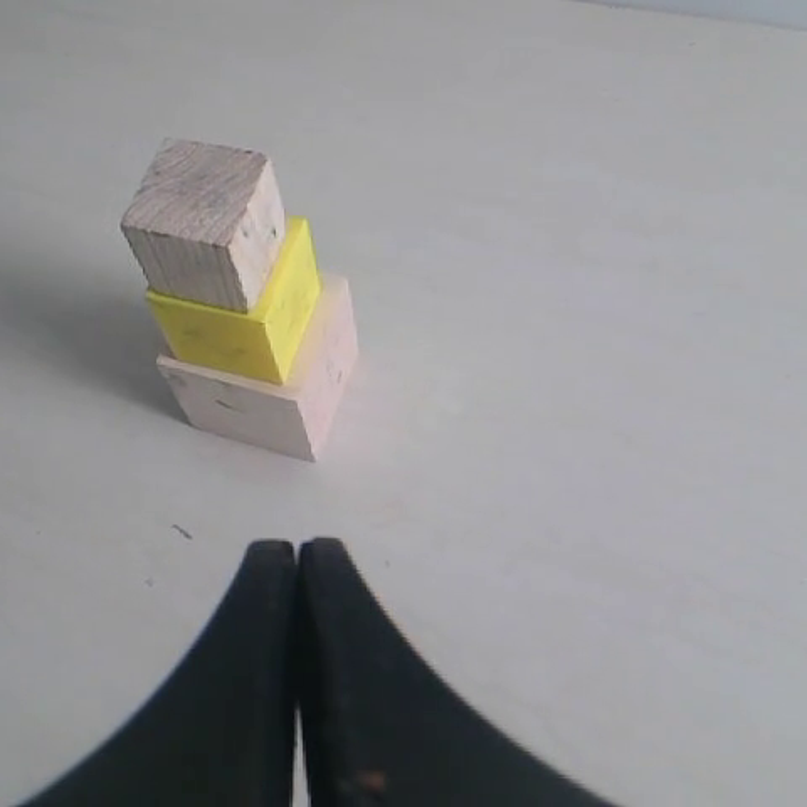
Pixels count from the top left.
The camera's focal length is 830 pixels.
Question: Turn the image a quarter turn anticlockwise: which of the yellow cube at (253, 345) or the medium bare-wood cube at (205, 217) is then nearer the left-hand edge?
Answer: the medium bare-wood cube

Question: Say the yellow cube at (253, 345) is blown rightward. Does it drift toward the edge or the middle of the image?
Answer: the middle

Question: Suppose the photo is turned upside down. Does the medium bare-wood cube at (205, 217) end up nearer the bottom than the large pale wooden cube at (286, 419)?
Answer: yes

